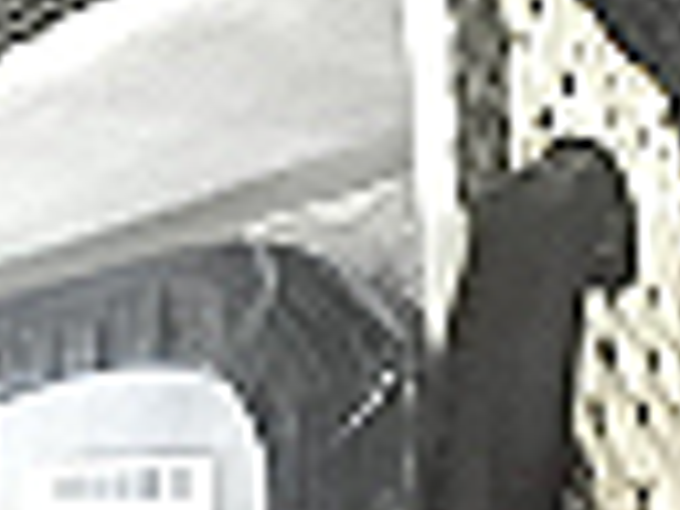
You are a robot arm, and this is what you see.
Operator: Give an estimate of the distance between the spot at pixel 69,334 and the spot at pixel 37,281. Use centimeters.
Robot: 4.4
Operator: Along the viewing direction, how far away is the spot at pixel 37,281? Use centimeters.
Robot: 34.9
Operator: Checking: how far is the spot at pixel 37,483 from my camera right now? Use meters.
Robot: 0.318
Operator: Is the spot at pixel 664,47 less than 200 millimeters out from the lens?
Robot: Nope
